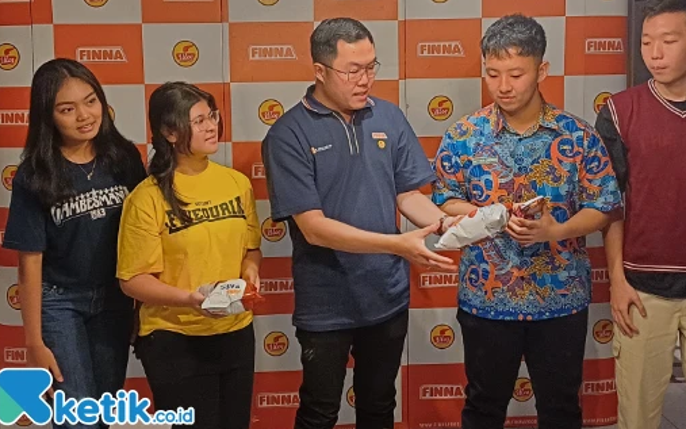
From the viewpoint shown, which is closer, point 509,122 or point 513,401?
point 509,122

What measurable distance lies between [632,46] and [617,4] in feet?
1.05

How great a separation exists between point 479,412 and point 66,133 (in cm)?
140

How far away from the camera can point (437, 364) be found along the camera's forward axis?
308 centimetres

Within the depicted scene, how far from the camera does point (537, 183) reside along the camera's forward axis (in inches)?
93.7

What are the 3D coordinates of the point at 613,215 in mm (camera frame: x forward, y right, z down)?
(2481, 794, 4)

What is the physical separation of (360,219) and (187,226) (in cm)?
48

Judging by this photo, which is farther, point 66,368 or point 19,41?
point 19,41

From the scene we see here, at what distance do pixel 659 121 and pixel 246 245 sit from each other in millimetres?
1236

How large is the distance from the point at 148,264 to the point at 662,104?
4.98ft

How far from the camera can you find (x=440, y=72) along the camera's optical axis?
2908 millimetres

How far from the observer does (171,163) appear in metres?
2.30

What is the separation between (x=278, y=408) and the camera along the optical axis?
3.08 metres

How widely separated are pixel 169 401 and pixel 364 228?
0.70m

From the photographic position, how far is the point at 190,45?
2.83 m

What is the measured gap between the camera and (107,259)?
234 centimetres

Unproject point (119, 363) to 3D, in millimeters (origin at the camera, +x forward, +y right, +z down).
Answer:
(2404, -623, 415)

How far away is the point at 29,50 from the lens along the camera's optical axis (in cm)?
281

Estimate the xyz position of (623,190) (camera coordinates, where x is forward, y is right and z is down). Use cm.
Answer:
(250, 83, -7)

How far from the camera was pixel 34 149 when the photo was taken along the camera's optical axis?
228 centimetres

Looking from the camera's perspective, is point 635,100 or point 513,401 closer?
point 635,100
